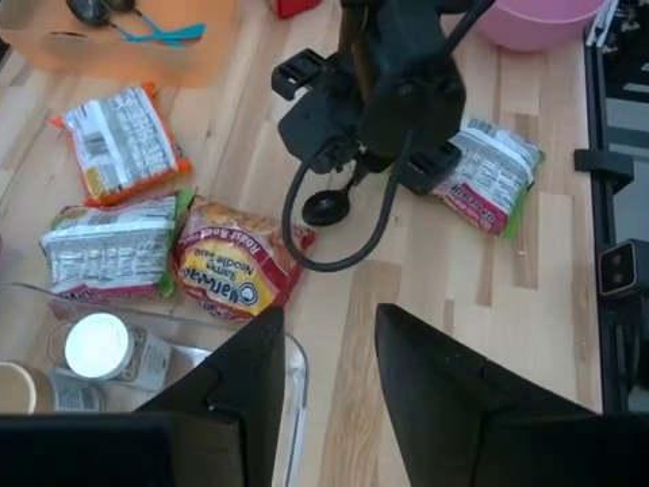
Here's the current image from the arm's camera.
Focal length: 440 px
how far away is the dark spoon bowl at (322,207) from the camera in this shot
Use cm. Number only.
43.8
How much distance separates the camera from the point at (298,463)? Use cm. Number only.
36.9
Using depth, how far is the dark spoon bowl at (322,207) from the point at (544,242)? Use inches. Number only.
9.0
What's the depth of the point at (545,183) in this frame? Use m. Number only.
0.483
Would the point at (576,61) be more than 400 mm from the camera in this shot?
Yes.
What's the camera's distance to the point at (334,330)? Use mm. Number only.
415
